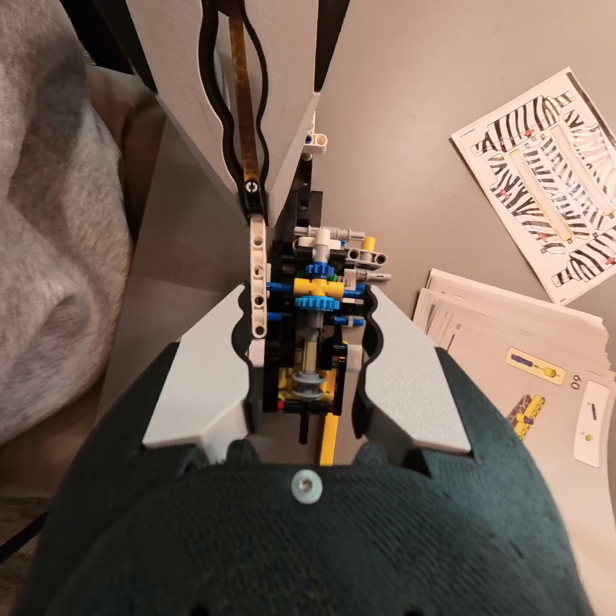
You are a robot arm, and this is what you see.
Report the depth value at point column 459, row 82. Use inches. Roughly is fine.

7 inches.

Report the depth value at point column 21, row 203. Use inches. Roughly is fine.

6 inches.

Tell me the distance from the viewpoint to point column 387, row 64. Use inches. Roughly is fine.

7 inches.

